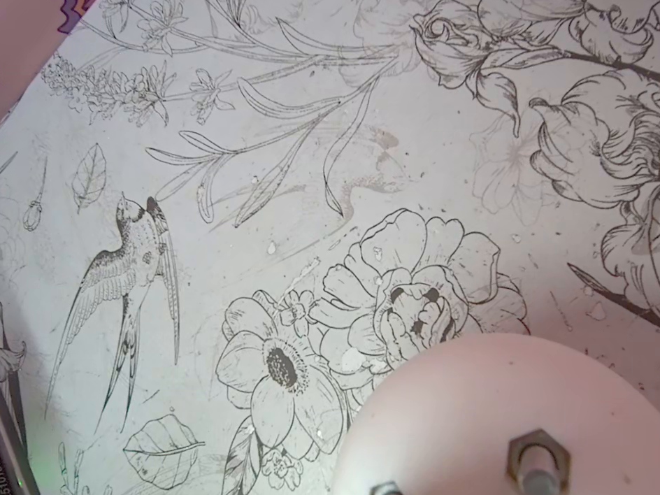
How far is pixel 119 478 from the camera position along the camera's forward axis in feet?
0.950

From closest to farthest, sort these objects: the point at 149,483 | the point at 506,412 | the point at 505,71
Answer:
the point at 506,412 < the point at 505,71 < the point at 149,483

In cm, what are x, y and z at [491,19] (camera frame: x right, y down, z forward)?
(8.8, -11.5, 25.9)

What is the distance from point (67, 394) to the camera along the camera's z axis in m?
0.320

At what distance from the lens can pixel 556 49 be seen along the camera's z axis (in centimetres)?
24.1

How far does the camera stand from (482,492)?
10.8 cm

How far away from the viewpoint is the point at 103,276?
1.084ft

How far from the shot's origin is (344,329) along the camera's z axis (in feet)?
0.827

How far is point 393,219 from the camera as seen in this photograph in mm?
255

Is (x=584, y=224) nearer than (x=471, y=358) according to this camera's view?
No

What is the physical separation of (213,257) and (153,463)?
120 mm

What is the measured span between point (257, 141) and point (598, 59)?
19.2 centimetres

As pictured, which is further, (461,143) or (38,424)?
(38,424)

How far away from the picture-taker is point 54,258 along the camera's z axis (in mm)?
353

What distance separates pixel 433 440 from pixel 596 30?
21.5cm

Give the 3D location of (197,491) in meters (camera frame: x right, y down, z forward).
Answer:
(-0.075, 0.130, 0.266)

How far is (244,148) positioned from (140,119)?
3.68 inches

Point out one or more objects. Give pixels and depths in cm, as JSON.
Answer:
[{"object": "hex nut", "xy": [517, 452], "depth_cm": 11.0}]
